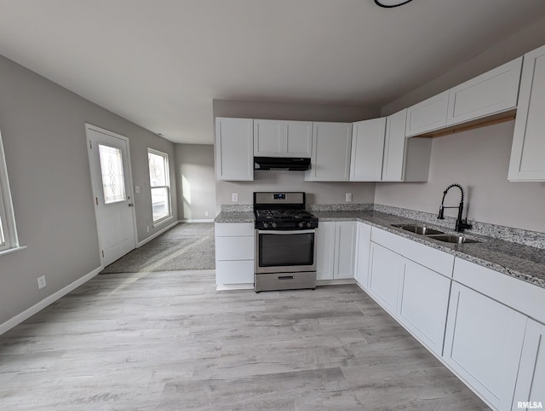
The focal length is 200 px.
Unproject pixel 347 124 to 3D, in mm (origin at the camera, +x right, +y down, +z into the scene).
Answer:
(1051, -1122, 2814)

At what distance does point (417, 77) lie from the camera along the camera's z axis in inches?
88.2

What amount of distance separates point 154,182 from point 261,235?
13.6 feet

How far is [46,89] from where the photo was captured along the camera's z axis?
90.0 inches

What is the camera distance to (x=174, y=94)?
274cm

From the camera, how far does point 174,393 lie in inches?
53.9

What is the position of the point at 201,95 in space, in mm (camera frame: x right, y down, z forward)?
(-975, -1513, 2768)

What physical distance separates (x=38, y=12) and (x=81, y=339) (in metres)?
2.57

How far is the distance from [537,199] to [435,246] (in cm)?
78

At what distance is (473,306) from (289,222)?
66.6 inches

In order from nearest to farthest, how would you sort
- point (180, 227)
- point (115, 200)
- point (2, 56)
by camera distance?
point (2, 56), point (115, 200), point (180, 227)

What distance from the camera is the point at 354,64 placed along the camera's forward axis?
2.00 meters

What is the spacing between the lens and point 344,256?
8.94ft

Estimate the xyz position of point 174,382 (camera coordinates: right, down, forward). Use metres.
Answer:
(-0.70, 1.26, 1.44)

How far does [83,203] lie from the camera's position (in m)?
2.83

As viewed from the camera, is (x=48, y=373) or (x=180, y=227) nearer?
(x=48, y=373)

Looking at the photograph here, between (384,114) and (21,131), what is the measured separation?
4428 mm

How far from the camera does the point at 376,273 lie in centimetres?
231

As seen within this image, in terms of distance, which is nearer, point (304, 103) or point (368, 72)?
point (368, 72)

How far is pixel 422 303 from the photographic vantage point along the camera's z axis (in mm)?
1699

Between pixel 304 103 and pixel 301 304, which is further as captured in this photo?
pixel 304 103

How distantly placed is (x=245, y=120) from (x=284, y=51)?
100cm

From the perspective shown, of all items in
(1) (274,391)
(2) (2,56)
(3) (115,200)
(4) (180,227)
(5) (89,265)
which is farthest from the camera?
(4) (180,227)
